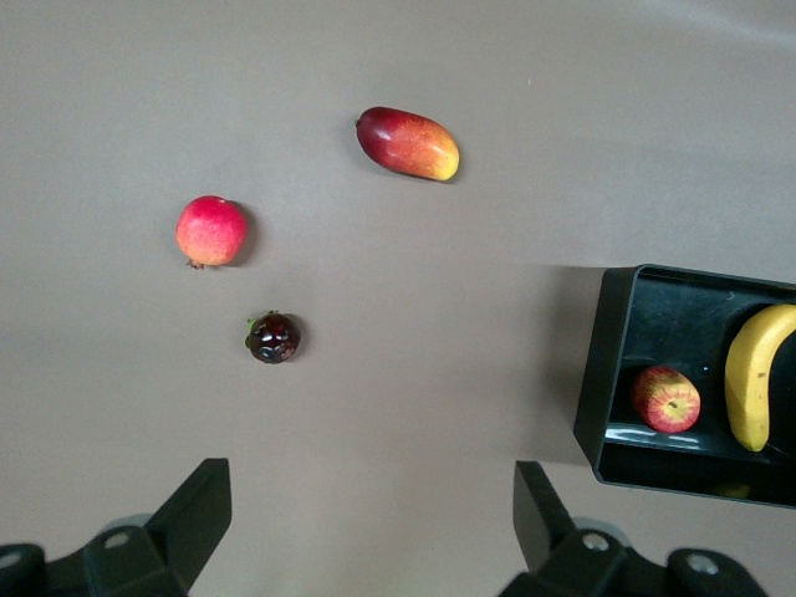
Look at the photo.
Planning a pinch grasp: is the pinkish-red round fruit at pixel x=212, y=224 narrower than the 4.7 centimeters finger gap?
nope

Width across the dark round fruit at pixel x=275, y=336, please.
6.0 centimeters

how wide would u say the red-and-yellow mango-shaped fruit at pixel x=404, y=142 is
6.3 centimeters

Find the distance between the box at pixel x=662, y=316 and the banana at pixel x=753, y=348.
10.2 centimeters

What is the distance between the camera and the pinkish-red round fruit at pixel x=212, y=224?
52.4 centimeters

